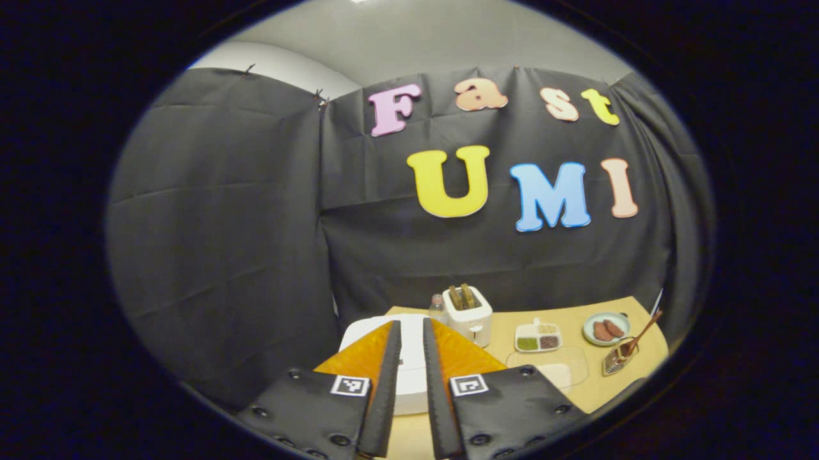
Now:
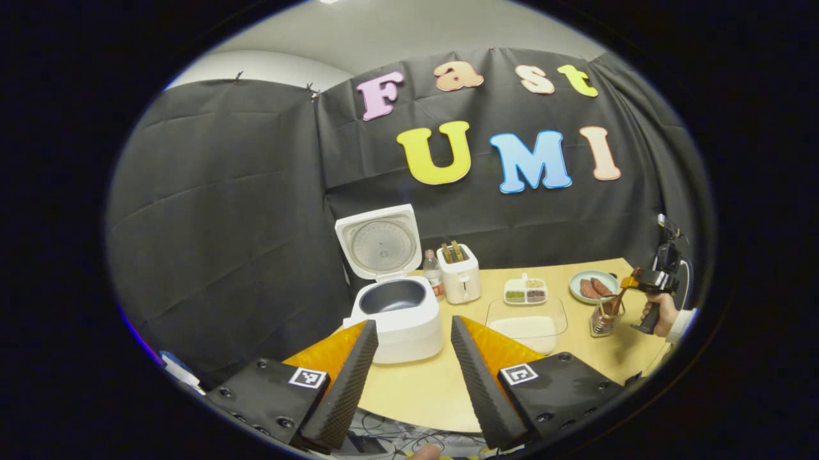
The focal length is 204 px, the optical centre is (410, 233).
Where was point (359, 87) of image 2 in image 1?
[372, 98]
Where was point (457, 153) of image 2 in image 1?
[474, 183]
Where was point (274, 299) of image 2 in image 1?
[253, 326]
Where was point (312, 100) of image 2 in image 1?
[319, 108]
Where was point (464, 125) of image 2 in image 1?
[484, 151]
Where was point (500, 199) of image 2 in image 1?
[515, 237]
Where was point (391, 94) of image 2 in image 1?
[406, 109]
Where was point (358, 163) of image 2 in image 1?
[360, 184]
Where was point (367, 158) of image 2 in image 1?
[371, 180]
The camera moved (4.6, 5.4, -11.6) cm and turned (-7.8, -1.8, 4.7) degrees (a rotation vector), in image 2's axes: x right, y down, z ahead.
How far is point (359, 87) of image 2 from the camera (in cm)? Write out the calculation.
In image 1: (372, 98)
Lens distortion: too large to triangulate
Depth ≈ 94.0 cm
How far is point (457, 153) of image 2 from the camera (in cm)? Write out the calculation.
In image 1: (474, 183)
Lens distortion: too large to triangulate
Depth ≈ 88.0 cm
